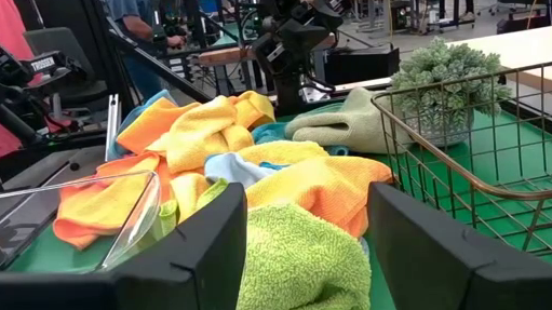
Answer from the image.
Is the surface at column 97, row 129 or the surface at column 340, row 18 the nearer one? It looks like the surface at column 340, row 18 is nearer.
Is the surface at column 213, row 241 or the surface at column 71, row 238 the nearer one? It looks like the surface at column 213, row 241 is nearer.
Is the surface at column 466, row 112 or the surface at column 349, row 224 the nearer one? It looks like the surface at column 349, row 224 is nearer.
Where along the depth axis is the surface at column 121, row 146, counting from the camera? Around 24.8 inches.
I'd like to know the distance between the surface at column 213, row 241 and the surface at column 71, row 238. About 16.9 inches.
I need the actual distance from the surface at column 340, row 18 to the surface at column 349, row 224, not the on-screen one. approx 14.6 inches
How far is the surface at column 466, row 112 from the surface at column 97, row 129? Estimated: 32.1 inches.
